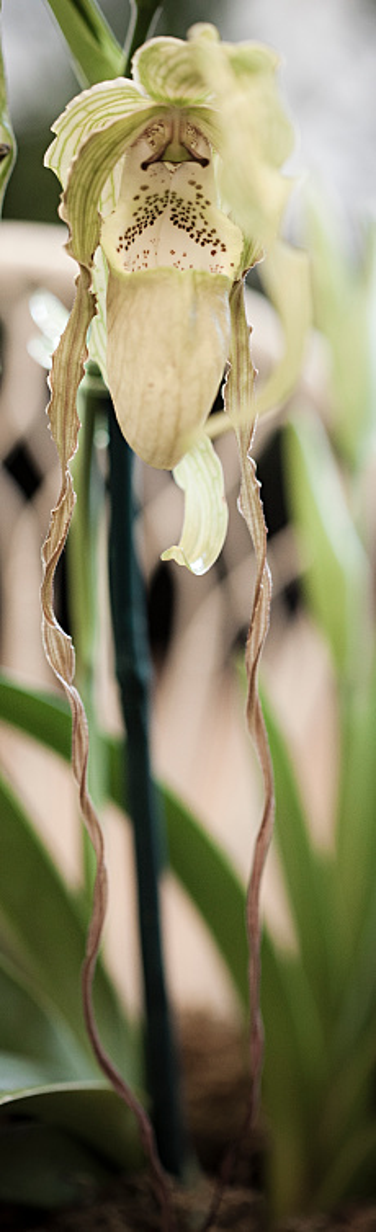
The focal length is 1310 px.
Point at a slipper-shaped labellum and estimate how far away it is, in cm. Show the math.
Location: (167, 291)
Endpoints: (161, 464), (177, 118)
Size in the image = √((177 − 161)² + (464 − 118)²) = 346 px
Real size ≈ 10.7 cm
Depth = focal length × real size / size in the image = 1310 × 10.7 / 346 = 40.5 cm
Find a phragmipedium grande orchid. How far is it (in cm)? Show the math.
Location: (174, 327)
Endpoints: (149, 1144), (190, 33)
Size in the image = √((190 − 149)² + (1144 − 33)²) = 1112 px
Real size ≈ 34.5 cm
Depth = focal length × real size / size in the image = 1310 × 34.5 / 1112 = 40.6 cm
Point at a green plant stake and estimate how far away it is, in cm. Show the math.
Location: (141, 803)
Endpoints: (108, 397), (167, 1169)
Size in the image = √((167 − 108)² + (1169 − 397)²) = 774 px
Real size ≈ 30.2 cm
Depth = focal length × real size / size in the image = 1310 × 30.2 / 774 = 51.1 cm
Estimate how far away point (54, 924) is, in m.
0.594
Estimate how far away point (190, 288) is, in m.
0.405
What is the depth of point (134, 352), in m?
0.400
